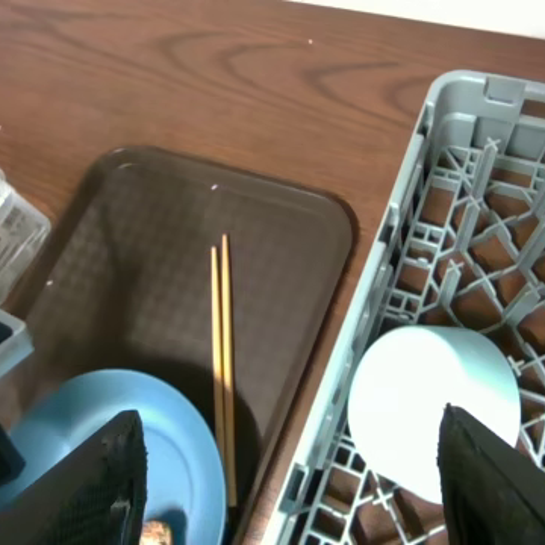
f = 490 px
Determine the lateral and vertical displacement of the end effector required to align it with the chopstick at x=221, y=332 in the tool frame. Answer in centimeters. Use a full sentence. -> The gripper should go 7.0 cm to the left and 16.6 cm down.
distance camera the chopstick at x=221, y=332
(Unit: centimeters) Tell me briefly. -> Estimated at 44.7 cm.
